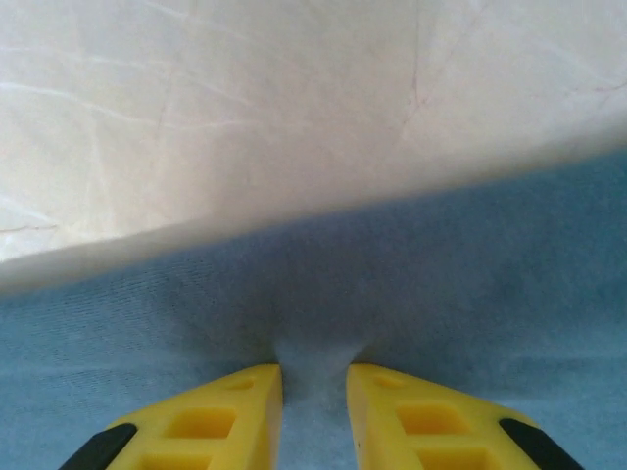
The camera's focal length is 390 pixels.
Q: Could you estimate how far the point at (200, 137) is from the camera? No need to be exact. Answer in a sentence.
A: The depth at the point at (200, 137) is 7 cm.
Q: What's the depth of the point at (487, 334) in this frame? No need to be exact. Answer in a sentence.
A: The point at (487, 334) is at a depth of 8 cm.
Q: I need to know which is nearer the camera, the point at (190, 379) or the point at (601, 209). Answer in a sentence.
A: In the comparison between the point at (190, 379) and the point at (601, 209), the closer to the camera is the point at (601, 209).
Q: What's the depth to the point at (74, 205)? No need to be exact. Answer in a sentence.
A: The depth at the point at (74, 205) is 7 cm.
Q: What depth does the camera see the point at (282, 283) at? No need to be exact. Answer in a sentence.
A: The camera sees the point at (282, 283) at a depth of 8 cm.
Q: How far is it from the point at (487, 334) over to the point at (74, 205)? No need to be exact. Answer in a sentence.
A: The segment joining the point at (487, 334) and the point at (74, 205) has a length of 9 cm.
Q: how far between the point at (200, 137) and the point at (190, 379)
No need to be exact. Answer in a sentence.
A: The vector from the point at (200, 137) to the point at (190, 379) has a length of 6 cm.
